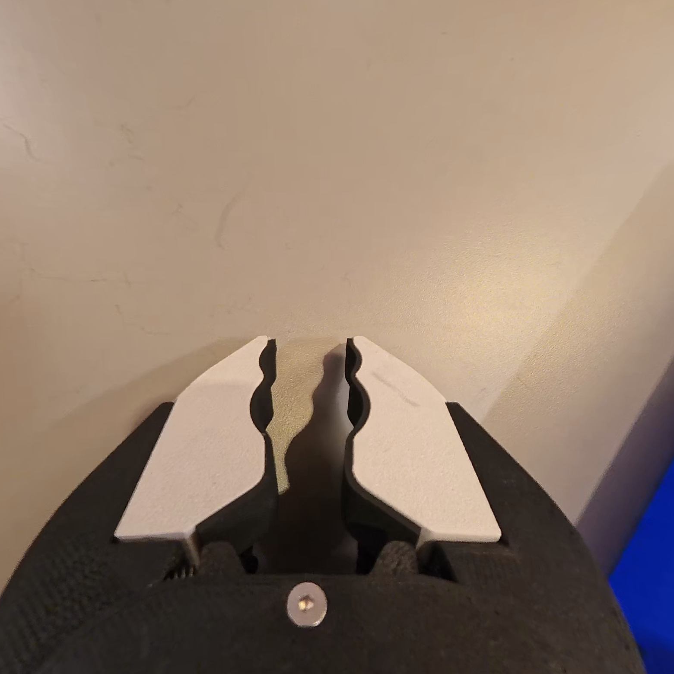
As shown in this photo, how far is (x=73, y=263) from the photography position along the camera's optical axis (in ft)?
0.47

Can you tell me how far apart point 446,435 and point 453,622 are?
0.04m

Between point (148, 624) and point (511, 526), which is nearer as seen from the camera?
point (148, 624)

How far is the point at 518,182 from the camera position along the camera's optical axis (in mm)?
195

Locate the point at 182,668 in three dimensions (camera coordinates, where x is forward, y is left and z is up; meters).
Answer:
(0.039, 0.019, -0.042)

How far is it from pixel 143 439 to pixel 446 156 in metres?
0.19

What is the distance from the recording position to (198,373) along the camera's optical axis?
0.14 m

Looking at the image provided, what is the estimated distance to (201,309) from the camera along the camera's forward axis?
0.480 ft

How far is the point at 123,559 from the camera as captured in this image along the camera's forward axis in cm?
5.4

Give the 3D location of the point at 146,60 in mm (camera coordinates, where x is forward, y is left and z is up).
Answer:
(176, 94, 134)

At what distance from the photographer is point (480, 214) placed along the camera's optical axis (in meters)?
0.18

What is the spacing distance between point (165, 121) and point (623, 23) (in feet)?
0.92

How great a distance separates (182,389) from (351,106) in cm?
16.4

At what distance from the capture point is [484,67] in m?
0.21

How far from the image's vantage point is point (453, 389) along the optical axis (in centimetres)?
15.7

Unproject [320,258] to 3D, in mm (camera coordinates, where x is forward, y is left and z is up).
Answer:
(163, 8, 35)

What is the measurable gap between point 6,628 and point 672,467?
0.23 meters

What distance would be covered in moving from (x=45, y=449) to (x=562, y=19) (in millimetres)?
353

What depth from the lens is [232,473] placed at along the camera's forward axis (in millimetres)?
71
